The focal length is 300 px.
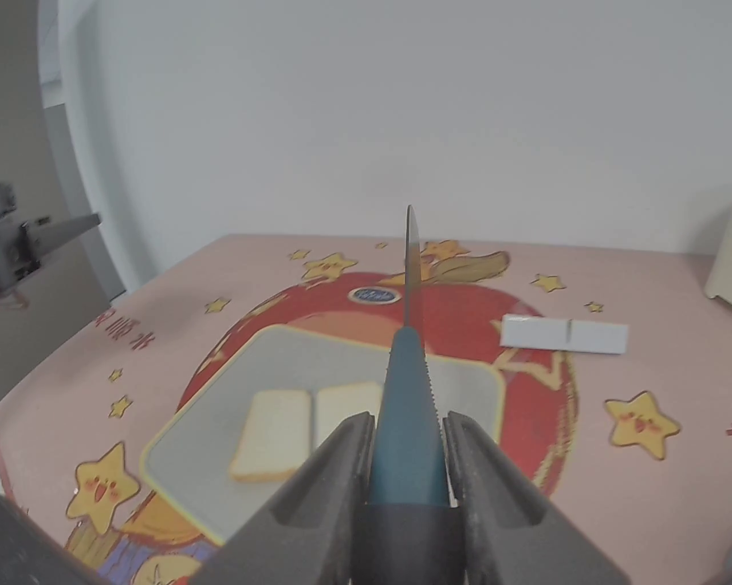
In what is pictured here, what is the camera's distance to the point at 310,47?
1.280 feet

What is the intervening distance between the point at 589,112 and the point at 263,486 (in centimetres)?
53.4

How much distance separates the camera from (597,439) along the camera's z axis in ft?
0.530

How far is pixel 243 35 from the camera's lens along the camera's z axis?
417 mm

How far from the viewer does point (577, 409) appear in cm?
18.6

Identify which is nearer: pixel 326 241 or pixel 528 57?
pixel 528 57

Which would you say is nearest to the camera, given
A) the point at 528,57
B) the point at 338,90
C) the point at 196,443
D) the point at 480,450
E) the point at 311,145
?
the point at 480,450

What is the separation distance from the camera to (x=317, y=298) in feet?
1.273

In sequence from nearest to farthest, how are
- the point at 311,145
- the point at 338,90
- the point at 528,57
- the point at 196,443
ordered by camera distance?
the point at 196,443 → the point at 528,57 → the point at 338,90 → the point at 311,145

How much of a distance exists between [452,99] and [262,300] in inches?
15.26

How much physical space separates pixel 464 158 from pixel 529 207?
0.124m

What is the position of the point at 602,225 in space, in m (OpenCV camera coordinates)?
(0.353, -0.096, 0.353)

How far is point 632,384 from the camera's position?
18.5 centimetres

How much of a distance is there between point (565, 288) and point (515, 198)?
0.535ft

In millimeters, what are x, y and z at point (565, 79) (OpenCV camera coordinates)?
(254, -279, 274)

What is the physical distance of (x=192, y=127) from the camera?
22.63 inches

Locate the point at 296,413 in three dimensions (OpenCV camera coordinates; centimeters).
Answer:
(-5.6, 9.5, 22.7)

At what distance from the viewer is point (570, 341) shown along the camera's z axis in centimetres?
22.6

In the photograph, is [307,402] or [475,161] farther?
[475,161]

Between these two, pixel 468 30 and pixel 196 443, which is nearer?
pixel 196 443

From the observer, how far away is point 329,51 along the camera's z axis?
1.257ft

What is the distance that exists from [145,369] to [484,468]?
388mm

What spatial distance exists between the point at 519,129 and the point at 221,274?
52.3 centimetres
